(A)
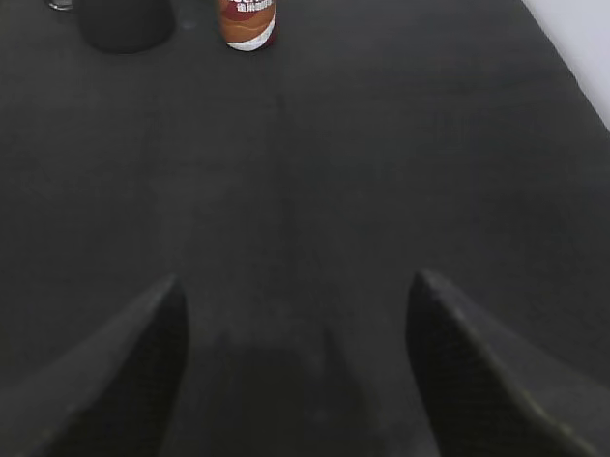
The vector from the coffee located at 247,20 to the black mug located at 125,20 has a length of 9 cm.
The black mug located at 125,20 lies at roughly 34 cm from the camera.
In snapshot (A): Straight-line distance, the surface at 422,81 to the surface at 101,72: 24 cm.
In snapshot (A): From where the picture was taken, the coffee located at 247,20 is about 34 cm away.
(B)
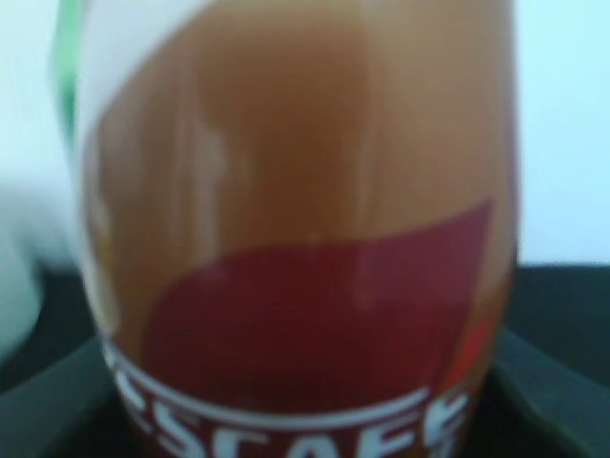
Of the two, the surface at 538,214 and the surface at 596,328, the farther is the surface at 538,214.
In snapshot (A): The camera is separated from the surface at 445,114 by 33 cm.
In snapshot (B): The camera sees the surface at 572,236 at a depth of 40 cm.
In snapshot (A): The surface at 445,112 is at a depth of 33 cm.
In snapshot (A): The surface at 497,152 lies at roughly 31 cm from the camera.
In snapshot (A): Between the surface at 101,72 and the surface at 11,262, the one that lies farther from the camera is the surface at 101,72.
